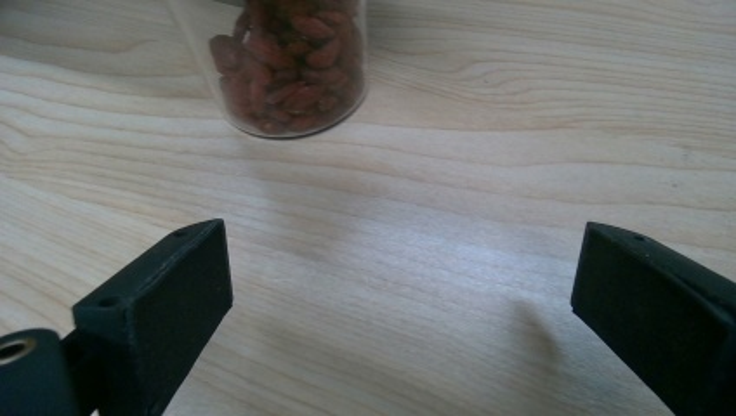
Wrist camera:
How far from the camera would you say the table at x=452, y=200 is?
0.127 meters
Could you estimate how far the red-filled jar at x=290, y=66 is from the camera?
0.120 meters
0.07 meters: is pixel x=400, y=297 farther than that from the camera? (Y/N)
Y
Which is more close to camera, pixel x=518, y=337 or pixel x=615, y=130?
pixel x=518, y=337
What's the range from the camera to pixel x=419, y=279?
0.114 meters
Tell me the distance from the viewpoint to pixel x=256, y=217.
0.127 meters
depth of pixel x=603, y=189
0.126 meters
